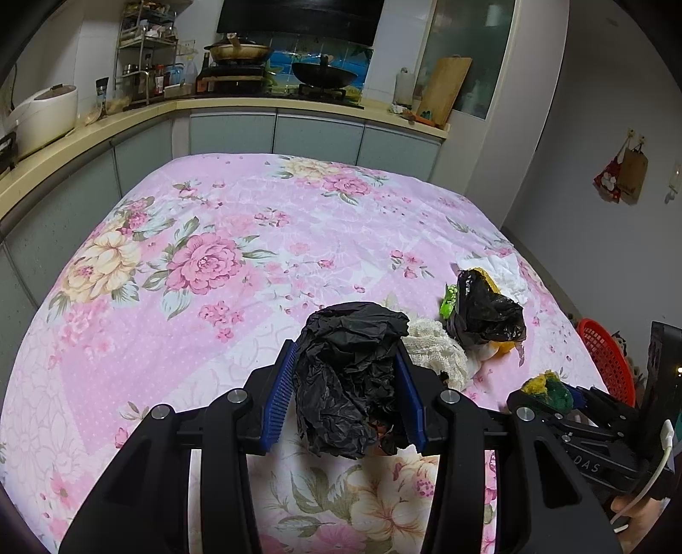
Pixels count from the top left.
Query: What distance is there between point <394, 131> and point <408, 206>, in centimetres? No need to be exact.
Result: Just about 79 cm.
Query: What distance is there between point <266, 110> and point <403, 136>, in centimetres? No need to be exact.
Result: Just about 58 cm.
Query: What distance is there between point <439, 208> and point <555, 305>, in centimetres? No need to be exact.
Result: Just about 25 cm.
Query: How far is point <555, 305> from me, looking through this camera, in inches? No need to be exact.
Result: Close to 11 in.
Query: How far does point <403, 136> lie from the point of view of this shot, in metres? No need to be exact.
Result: Point <403, 136> sits about 0.99 m away.
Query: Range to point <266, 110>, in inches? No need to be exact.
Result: 32 in or so.
